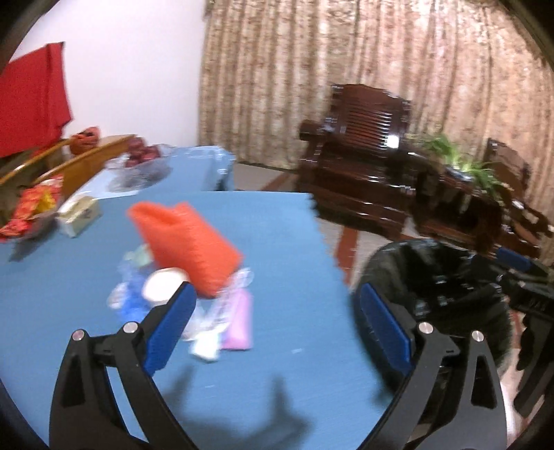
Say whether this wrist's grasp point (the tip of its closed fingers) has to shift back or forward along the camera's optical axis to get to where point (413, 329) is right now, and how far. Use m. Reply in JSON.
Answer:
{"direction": "back", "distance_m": 0.067}

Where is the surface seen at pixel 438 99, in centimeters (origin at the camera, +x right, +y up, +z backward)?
(142.6, 113.3, -122.4)

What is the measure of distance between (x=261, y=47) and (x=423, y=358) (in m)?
2.470

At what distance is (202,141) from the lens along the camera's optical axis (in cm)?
238.8

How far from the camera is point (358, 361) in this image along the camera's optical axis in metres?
0.211

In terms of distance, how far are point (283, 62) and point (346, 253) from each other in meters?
1.894

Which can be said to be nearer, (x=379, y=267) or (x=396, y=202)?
(x=379, y=267)

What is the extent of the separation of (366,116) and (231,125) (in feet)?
4.752

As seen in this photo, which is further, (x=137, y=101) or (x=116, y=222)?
(x=137, y=101)

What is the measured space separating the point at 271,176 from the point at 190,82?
58.60 inches

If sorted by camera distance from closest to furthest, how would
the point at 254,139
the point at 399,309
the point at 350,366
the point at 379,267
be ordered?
the point at 399,309, the point at 350,366, the point at 379,267, the point at 254,139

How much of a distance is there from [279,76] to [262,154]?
34.75 inches

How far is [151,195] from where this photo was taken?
1.718 feet

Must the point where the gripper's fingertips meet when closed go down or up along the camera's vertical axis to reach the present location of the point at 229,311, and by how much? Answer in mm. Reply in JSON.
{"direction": "down", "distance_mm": 64}

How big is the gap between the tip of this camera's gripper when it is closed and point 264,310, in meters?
0.163

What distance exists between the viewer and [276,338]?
23.8cm

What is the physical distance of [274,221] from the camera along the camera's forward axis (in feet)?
1.482

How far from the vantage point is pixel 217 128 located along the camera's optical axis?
2.246m

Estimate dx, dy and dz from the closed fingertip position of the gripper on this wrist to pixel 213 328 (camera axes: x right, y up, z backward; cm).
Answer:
(-7.4, -8.0, -8.6)

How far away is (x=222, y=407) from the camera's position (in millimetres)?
157

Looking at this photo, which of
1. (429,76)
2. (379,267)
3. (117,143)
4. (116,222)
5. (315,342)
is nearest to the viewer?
(315,342)

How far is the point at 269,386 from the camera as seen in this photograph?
0.184 meters

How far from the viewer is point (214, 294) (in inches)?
10.84

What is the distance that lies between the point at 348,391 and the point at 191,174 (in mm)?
707

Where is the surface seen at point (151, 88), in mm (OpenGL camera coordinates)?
(-1200, 1320, -1436)

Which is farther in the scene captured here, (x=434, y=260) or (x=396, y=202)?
(x=396, y=202)

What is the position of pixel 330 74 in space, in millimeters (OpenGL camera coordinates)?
(481, 1406, -1552)
